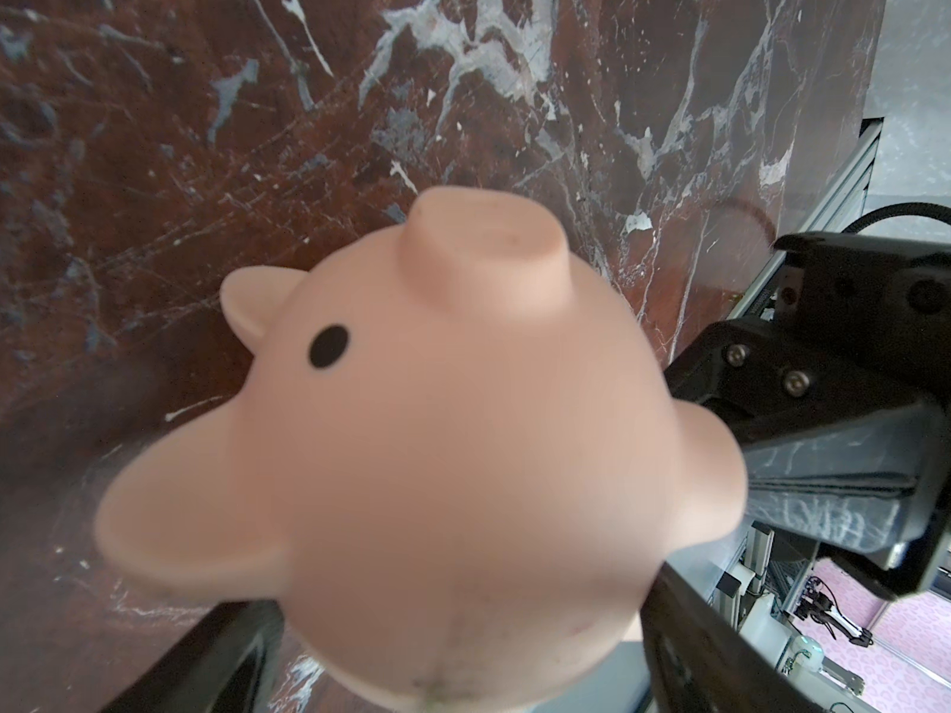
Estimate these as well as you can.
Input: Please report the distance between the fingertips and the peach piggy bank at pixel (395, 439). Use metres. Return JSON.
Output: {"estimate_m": 0.055}
